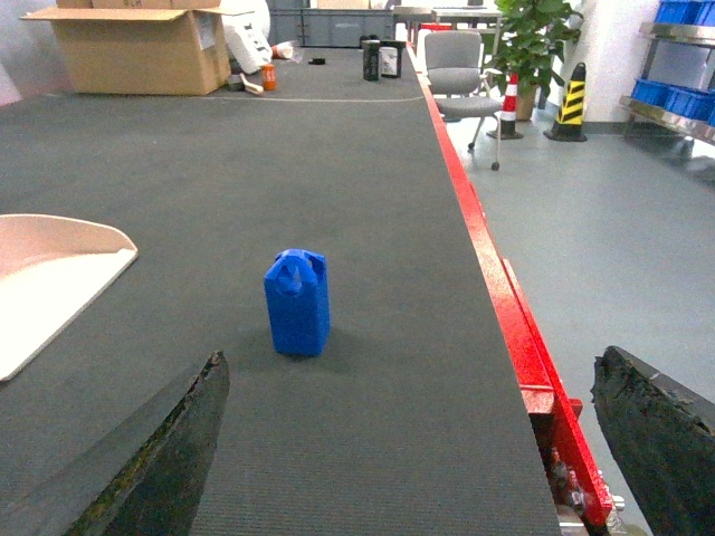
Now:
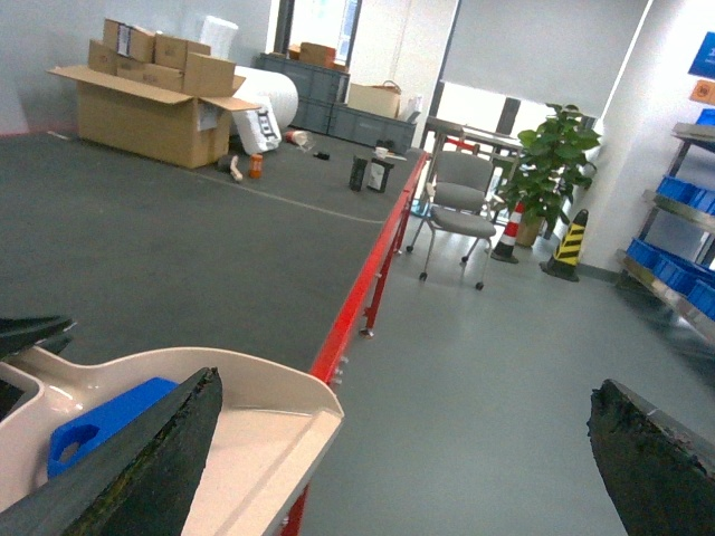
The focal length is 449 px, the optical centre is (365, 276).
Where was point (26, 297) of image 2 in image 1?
[148, 219]
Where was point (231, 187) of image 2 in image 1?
[257, 100]
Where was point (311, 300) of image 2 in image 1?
[409, 167]
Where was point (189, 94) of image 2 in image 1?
[182, 8]
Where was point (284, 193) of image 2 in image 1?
[310, 95]
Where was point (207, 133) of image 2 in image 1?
[209, 52]
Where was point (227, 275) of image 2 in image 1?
[315, 164]
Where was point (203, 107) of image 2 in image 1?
[199, 22]
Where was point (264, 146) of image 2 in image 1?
[260, 61]
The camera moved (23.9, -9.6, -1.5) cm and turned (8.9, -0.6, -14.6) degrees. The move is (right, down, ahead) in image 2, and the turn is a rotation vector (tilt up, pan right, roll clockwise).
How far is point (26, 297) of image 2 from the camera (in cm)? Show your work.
Match in image 1: (148, 219)
Lens distortion: small
Without the rotation = (148, 219) rotated by (-8.9, 0.6, 14.6) degrees = (169, 237)
Shift in x = 169 − 26 = 143 px
Pixels from centre = 169 − 365 = -196 px
Depth = (focal length × move right − pixels from centre × move ahead) ÷ shift = (449 × 23.9 − (-196) × (-1.5)) ÷ 143 = (10731.1 − 294) ÷ 143 = 10437.1 ÷ 143 = 73.0 cm
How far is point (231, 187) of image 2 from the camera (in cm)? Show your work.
Match in image 1: (257, 100)
Lens distortion: small
Without the rotation = (257, 100) rotated by (-8.9, 0.6, 14.6) degrees = (304, 157)
Shift in x = 304 − 231 = 73 px
Pixels from centre = 304 − 365 = -61 px
Depth = (focal length × move right − pixels from centre × move ahead) ÷ shift = (449 × 23.9 − (-61) × (-1.5)) ÷ 73 = (10731.1 − 91.5) ÷ 73 = 10639.6 ÷ 73 = 145.7 cm
